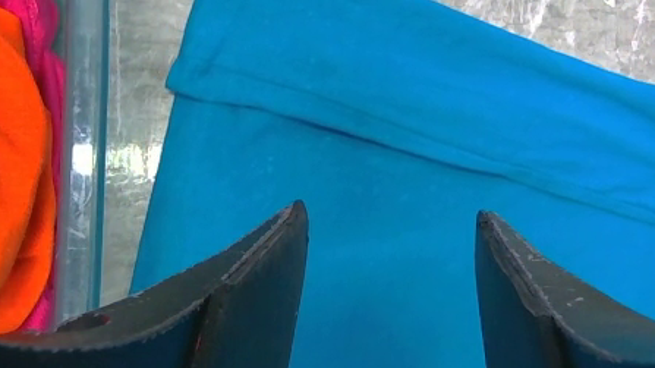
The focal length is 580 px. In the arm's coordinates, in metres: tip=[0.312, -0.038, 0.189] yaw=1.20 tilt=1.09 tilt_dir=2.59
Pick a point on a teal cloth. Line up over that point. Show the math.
Teal cloth: at (331, 90)
Spot straight below the gripper: (294, 239)
Error right in the picture ≈ 0.015 m
Error up in the picture ≈ 0.084 m
Picture right, in the arm's axes = (cos(yaw), sin(yaw)) = (cos(1.20), sin(1.20)) = (0.362, 0.932)
Picture up, in the arm's axes = (-sin(yaw), cos(yaw)) = (-0.932, 0.362)
Move = error right × picture right + error up × picture up = 0.015 × (0.362, 0.932) + 0.084 × (-0.932, 0.362) = (-0.073, 0.044) m
New position = tip + move = (0.312, -0.038) + (-0.073, 0.044) = (0.239, 0.006) m
Length of the move = √((-0.073)² + 0.044²) = 0.085 m
Lined up already (within 0.02 m)? 0.085 ≥ 0.02, so no
